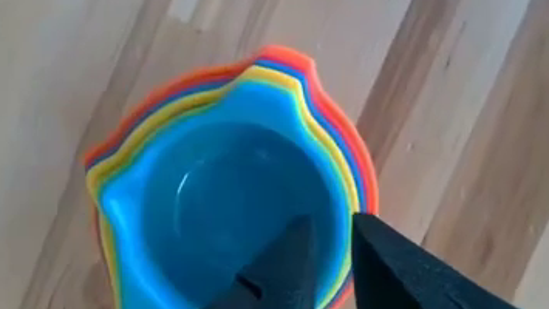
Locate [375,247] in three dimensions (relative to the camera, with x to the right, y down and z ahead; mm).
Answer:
(17, 16, 85)

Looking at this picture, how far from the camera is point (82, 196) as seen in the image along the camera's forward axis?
20.6 cm

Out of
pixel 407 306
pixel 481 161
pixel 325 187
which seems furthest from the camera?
pixel 481 161

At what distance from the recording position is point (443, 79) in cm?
20.1

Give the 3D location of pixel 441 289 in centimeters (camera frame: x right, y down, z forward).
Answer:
(2.4, 1.9, 7.0)

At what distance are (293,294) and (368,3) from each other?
0.523 ft

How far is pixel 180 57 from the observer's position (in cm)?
20.4

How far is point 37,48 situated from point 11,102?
25 mm

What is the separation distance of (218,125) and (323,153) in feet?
0.10

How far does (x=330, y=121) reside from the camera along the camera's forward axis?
142 millimetres

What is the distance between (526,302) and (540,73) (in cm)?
9.4

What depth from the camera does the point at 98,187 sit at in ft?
0.45

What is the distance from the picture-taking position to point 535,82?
7.87 inches

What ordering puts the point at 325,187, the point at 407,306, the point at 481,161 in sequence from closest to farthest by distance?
the point at 407,306
the point at 325,187
the point at 481,161

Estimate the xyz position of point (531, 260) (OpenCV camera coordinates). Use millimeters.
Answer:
(106, 44, 201)

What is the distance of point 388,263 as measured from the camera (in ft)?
0.26

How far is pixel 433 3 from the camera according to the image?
20.0 centimetres

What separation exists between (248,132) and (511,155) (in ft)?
0.40

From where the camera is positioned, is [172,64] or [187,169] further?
[172,64]

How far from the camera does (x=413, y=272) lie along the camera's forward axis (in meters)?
0.07

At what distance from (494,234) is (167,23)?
0.16 metres

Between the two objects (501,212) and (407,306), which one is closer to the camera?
(407,306)

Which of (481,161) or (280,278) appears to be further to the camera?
(481,161)
